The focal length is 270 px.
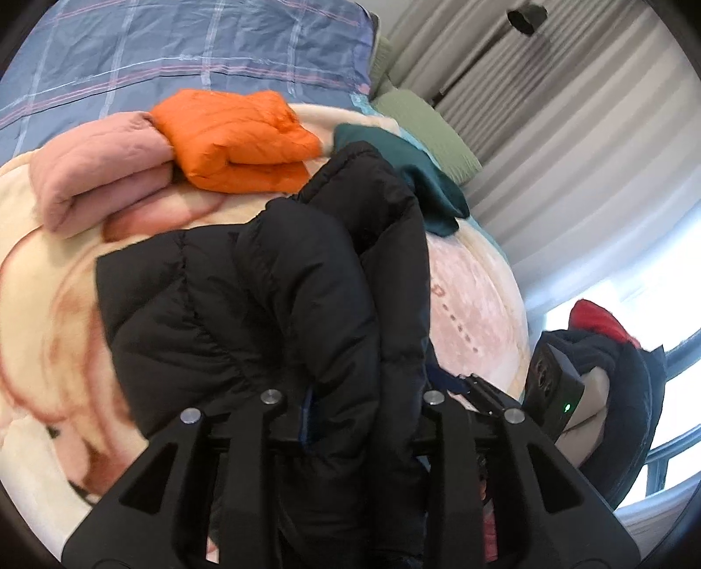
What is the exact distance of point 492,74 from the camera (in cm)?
73.2

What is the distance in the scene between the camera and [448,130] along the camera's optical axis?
2.851ft

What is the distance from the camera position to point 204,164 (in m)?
0.267

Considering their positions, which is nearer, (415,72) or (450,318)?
(450,318)

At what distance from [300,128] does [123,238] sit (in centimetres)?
30.1

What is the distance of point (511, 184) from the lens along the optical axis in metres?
0.909

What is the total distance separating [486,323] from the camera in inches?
16.66

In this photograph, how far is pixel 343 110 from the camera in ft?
1.963

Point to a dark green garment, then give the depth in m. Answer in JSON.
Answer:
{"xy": [421, 175], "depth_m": 0.409}

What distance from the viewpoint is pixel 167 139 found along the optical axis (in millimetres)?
278

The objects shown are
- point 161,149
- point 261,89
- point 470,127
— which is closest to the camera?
point 161,149

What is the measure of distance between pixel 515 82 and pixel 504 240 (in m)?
0.674

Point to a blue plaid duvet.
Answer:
[175,53]

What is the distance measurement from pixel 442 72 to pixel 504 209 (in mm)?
690

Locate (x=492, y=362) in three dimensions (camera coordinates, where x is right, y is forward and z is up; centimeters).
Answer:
(24.0, 39.2, -13.8)

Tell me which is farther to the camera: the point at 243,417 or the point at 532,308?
the point at 532,308

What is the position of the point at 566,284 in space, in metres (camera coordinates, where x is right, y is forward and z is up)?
(0.806, 0.763, -0.017)

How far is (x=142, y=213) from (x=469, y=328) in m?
0.498

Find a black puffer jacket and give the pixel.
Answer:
(246, 298)

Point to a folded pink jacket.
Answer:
(97, 175)

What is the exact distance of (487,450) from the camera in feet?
0.202

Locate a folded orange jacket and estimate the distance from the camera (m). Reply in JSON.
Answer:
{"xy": [237, 136], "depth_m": 0.282}
